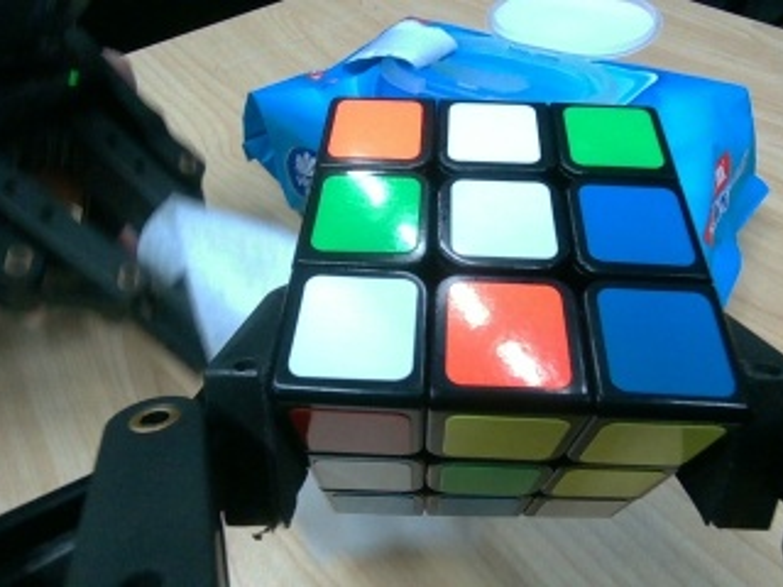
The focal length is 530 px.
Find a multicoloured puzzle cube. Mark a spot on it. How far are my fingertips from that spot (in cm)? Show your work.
Where the fingertips would meet: pixel (467, 324), depth ≈ 11.2 cm
Multicoloured puzzle cube: pixel (507, 370), depth ≈ 5.6 cm
Ahead = object depth - fingertip depth = 5.6 - 11.2 = -5.6 cm
Right of the fingertips ≈ 0.0 cm
Down from the fingertips ≈ 0.2 cm
Straight-line distance = √(ahead² + right² + down²) = √((-5.6)² + 0.0² + 0.2²) = 5.6 cm
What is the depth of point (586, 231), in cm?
6.7
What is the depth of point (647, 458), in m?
0.065
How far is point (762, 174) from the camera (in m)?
0.284
